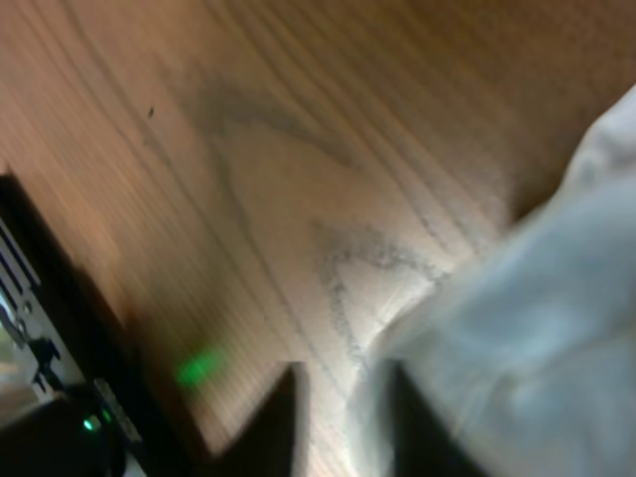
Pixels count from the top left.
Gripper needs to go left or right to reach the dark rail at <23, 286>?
left
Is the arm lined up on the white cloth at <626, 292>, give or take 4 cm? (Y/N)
N
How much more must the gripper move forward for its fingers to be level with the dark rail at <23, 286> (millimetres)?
178 mm
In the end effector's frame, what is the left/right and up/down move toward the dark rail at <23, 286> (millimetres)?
left 222 mm, then down 81 mm
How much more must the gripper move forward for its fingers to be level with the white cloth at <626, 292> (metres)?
0.035 m
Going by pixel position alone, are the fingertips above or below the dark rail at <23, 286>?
below
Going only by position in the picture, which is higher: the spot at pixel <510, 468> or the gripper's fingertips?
the gripper's fingertips
